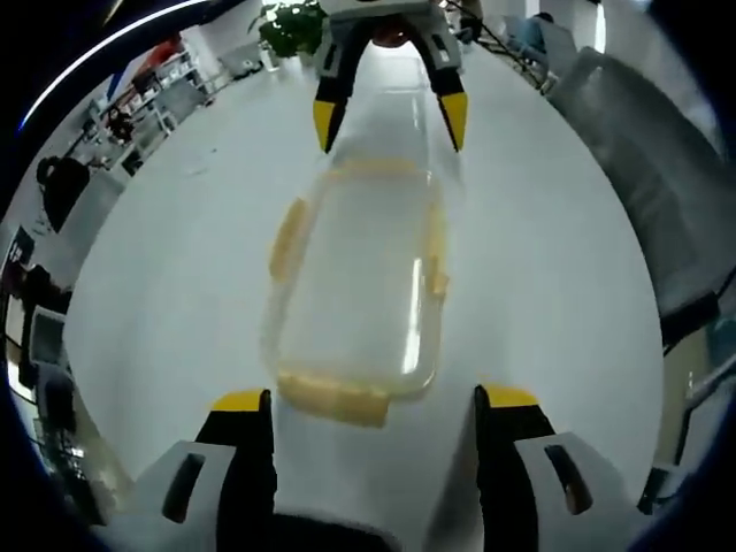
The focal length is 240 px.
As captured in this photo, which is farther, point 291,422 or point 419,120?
point 419,120

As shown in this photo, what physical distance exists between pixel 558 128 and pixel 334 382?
41.7 centimetres

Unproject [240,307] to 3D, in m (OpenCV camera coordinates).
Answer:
(-0.100, 0.023, 0.163)

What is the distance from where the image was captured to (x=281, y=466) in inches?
4.27

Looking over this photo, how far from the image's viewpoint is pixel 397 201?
18.6 centimetres

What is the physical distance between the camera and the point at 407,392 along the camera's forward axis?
12.4 cm

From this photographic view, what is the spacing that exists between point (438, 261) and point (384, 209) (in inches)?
2.35

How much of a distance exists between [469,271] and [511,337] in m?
0.051

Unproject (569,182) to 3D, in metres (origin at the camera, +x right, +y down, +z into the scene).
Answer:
(0.204, -0.099, 0.180)

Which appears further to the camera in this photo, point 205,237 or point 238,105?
point 238,105

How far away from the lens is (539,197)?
0.573 ft

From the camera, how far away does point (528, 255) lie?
15.1cm

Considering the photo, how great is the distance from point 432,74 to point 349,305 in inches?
7.43

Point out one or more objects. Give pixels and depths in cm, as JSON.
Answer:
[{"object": "yellow latches", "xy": [335, 397], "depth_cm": 12.7}, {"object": "desk", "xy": [173, 254], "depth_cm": 20.8}, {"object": "container", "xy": [357, 286], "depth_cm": 15.7}]

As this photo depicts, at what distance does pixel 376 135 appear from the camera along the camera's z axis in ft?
0.793

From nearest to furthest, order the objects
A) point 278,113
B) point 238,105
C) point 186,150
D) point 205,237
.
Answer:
point 205,237
point 278,113
point 186,150
point 238,105

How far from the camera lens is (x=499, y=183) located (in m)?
0.186

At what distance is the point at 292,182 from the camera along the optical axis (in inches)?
8.70
